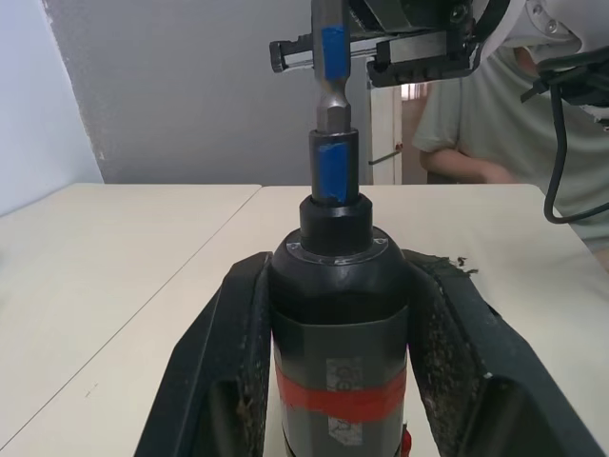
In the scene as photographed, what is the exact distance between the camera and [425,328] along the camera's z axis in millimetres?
75

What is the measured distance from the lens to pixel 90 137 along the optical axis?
76.3cm

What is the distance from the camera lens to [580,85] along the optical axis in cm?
19.9

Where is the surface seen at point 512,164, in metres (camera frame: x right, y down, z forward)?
(0.450, -0.151, 0.825)

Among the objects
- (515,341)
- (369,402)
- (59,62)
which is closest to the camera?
(515,341)

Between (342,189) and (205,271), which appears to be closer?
(342,189)

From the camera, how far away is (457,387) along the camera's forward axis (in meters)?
0.062

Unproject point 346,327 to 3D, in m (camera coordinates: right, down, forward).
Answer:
(0.008, 0.019, 0.074)

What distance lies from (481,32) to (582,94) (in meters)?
0.107

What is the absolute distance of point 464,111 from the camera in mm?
844

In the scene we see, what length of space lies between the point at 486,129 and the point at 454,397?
34.91 inches

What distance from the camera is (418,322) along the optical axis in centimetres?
7.9

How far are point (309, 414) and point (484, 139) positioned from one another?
0.884 meters

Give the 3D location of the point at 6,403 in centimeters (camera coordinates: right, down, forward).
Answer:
(-19.4, 10.9, 23.8)

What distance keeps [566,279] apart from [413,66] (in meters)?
0.259

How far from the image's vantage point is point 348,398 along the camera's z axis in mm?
80

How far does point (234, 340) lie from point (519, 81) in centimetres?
89.5

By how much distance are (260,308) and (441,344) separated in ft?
0.109

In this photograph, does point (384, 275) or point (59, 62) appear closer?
point (384, 275)

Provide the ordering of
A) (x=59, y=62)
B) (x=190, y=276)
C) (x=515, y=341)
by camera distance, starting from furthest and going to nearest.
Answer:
1. (x=59, y=62)
2. (x=190, y=276)
3. (x=515, y=341)

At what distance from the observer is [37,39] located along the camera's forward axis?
2.144 feet

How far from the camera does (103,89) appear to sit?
0.709 m

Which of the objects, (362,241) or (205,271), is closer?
(362,241)
